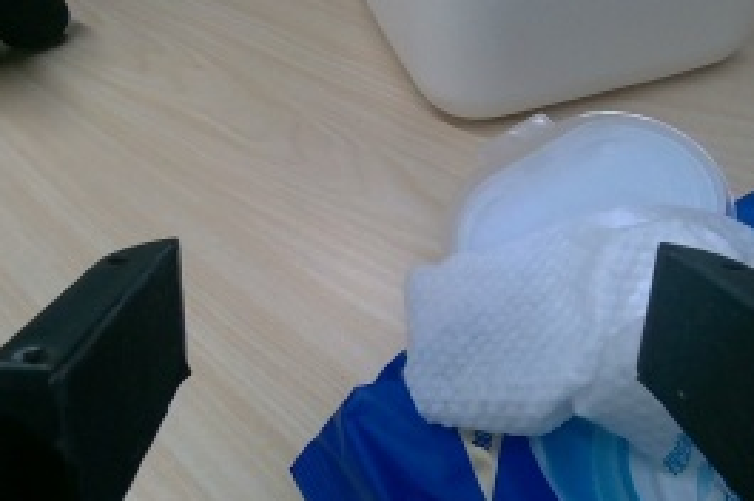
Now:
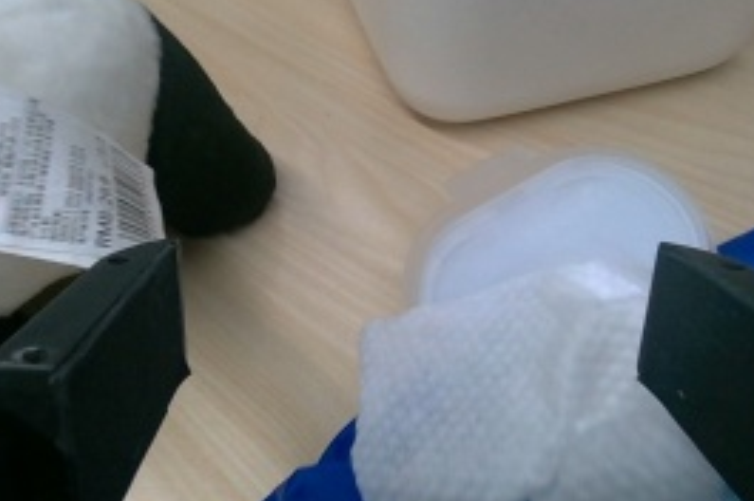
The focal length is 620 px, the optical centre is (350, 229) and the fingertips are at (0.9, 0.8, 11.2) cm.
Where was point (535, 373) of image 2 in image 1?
[570, 296]
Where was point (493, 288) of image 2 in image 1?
[526, 237]
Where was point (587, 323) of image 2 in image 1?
[616, 244]
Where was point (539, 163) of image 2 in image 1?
[559, 129]
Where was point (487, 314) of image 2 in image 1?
[522, 257]
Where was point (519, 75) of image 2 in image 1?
[536, 70]
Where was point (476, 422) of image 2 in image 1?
[518, 338]
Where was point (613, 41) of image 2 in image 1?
[623, 35]
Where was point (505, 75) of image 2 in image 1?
[523, 70]
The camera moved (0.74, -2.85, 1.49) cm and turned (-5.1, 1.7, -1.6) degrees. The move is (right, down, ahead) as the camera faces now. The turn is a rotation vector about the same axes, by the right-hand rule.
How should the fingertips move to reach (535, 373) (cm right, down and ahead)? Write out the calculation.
Match in image 1: (570, 296)
Lens distortion: small
With the camera's turn undone = (570, 296) rotated by (5.1, -1.7, 1.6) degrees = (547, 246)
Parallax in y = 246 - 373 = -127 px
Pixels from centre = 246 - 229 = 17 px
Depth = (focal length · move down - pixels from centre · move ahead) / parallax = (620 · (-2.85) - 17 · 1.49) / (-127) = (-1767 - 25.33) / (-127) = -1792.33 / (-127) = 14.1 cm
Right of the camera = (x - centre x) · depth / focal length = (535 - 350) · 14.1 / 620 = 4.2 cm
Down from the camera = (y - centre y) · depth / focal length = (373 - 229) · 14.1 / 620 = 3.3 cm
Offset = (right, down, depth) - fingertips = (4.2, 3.3, 14.1) - (0.9, 0.8, 11.2) = (3.3, 2.5, 2.9) cm
Would the fingertips close on that exact spot? no
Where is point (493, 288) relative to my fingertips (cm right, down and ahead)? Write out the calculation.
Match in image 1: (526, 237)
Lens distortion: small
With the camera's turn undone = (526, 237) rotated by (5.1, -1.7, 1.6) degrees = (507, 187)
Parallax in y = 187 - 288 = -101 px
Pixels from centre = 187 - 229 = -42 px
Depth = (focal length · move down - pixels from centre · move ahead) / parallax = (620 · (-2.85) - (-42) · 1.49) / (-101) = (-1767 - (-62.58)) / (-101) = -1704.42 / (-101) = 16.9 cm
Right of the camera = (x - centre x) · depth / focal length = (493 - 350) · 16.9 / 620 = 3.9 cm
Down from the camera = (y - centre y) · depth / focal length = (288 - 229) · 16.9 / 620 = 1.6 cm
Offset = (right, down, depth) - fingertips = (3.9, 1.6, 16.9) - (0.9, 0.8, 11.2) = (3.0, 0.8, 5.7) cm
Would the fingertips close on that exact spot? no
